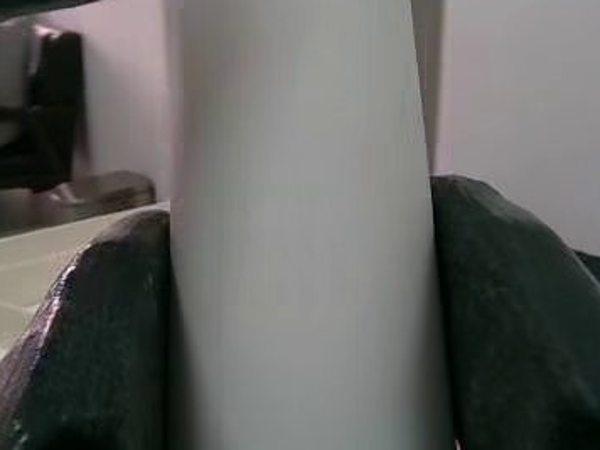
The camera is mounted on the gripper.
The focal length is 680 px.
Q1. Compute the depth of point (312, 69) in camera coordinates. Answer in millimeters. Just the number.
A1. 77

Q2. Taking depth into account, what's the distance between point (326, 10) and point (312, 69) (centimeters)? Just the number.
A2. 0.8

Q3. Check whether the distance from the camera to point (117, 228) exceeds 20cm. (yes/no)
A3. No.

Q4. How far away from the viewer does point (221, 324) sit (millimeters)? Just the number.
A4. 75

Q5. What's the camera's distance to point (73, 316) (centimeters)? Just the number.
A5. 6.6

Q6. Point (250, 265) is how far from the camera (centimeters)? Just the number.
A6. 7.4

